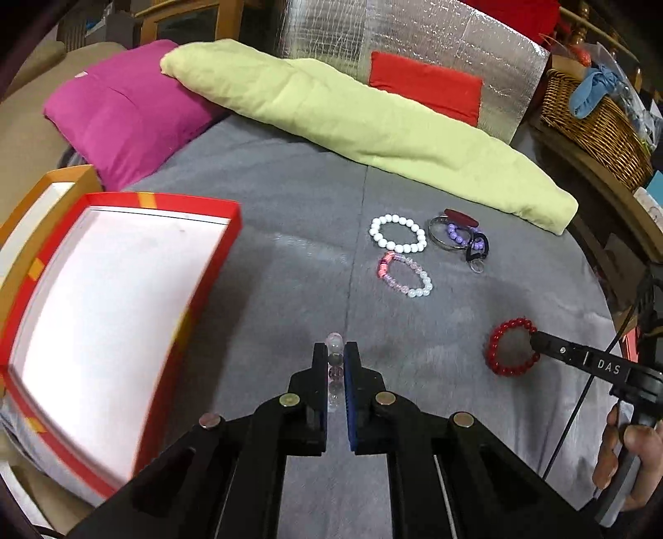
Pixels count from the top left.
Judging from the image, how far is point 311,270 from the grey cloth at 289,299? About 3.6cm, straight-line.
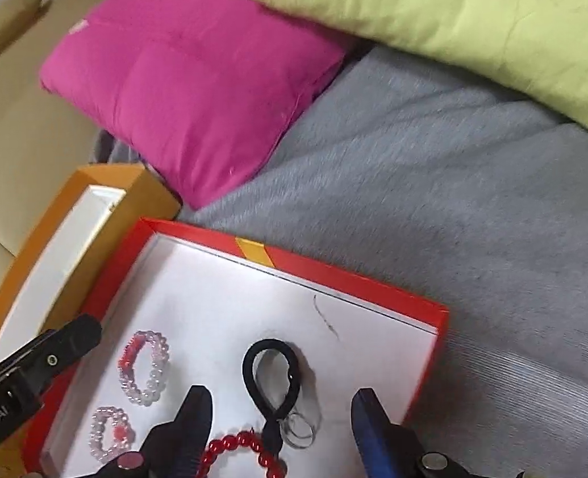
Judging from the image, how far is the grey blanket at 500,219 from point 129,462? About 22.6cm, straight-line.
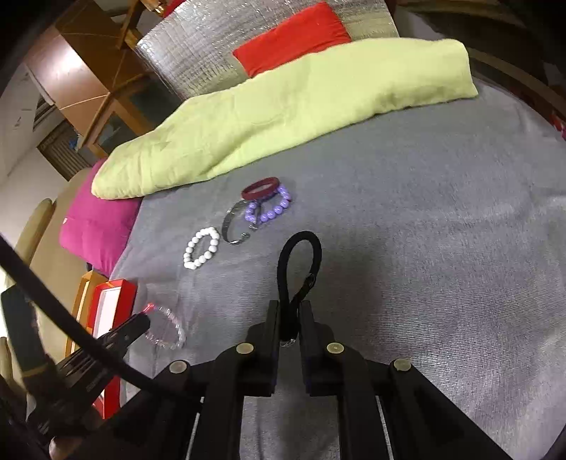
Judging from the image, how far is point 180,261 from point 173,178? About 19.3cm, straight-line.
